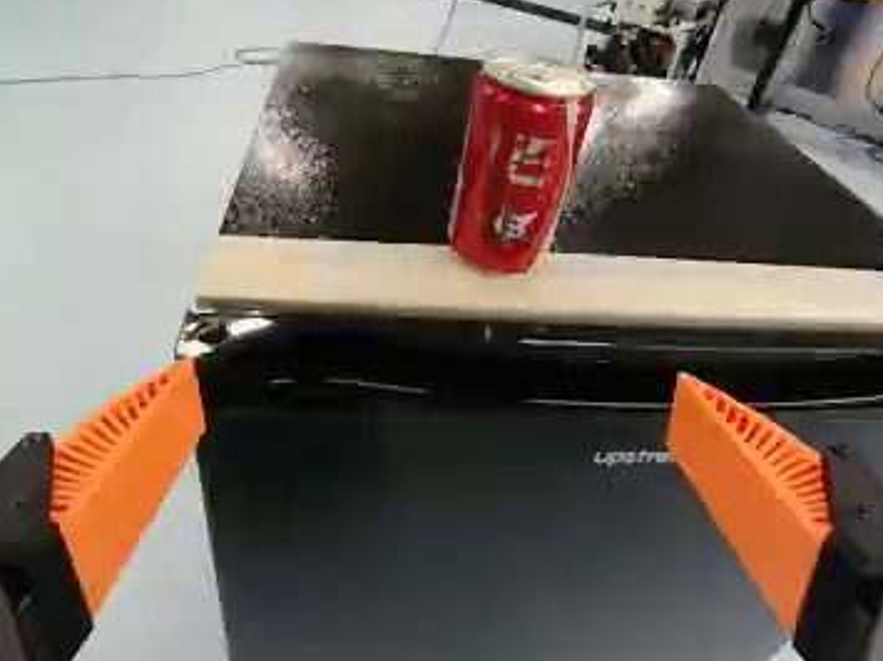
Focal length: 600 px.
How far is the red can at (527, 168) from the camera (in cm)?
30.3
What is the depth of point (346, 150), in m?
0.440
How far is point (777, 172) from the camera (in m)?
0.495
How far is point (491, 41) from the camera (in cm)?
353.4
